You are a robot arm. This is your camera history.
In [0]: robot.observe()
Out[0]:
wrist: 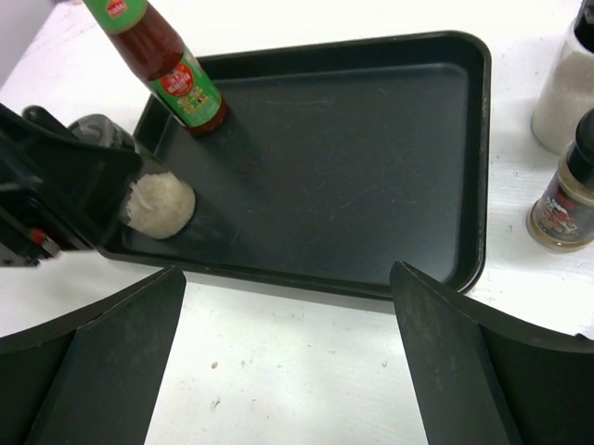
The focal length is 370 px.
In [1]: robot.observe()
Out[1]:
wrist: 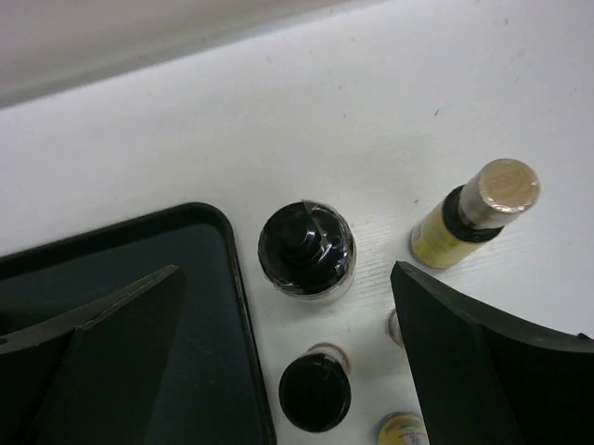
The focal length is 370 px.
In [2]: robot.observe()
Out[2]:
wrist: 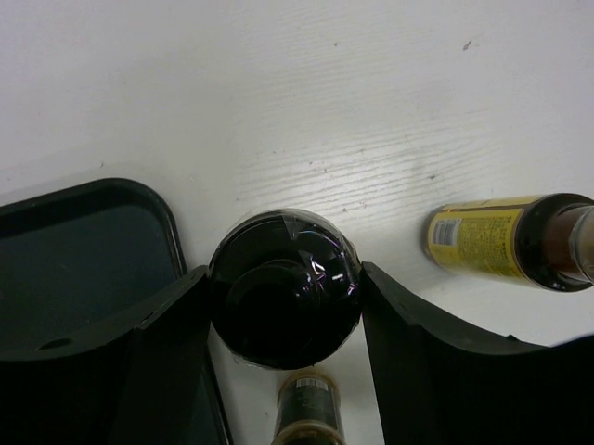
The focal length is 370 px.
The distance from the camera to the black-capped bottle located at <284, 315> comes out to 0.11 m.
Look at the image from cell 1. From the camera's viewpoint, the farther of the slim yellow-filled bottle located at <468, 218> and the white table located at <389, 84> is the white table.
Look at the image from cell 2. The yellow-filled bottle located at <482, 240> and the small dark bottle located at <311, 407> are 0.12 m apart.
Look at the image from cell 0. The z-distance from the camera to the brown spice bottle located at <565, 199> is 0.20 m.
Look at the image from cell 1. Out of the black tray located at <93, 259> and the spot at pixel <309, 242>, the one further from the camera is the black tray located at <93, 259>.
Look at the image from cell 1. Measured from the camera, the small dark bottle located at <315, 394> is 0.20 m away.
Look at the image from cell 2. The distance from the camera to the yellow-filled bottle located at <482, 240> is 0.16 m.
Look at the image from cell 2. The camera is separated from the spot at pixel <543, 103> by 0.24 m.
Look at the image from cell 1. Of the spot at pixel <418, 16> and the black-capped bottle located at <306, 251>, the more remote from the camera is the spot at pixel <418, 16>.
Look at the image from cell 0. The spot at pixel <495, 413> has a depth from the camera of 0.07 m.
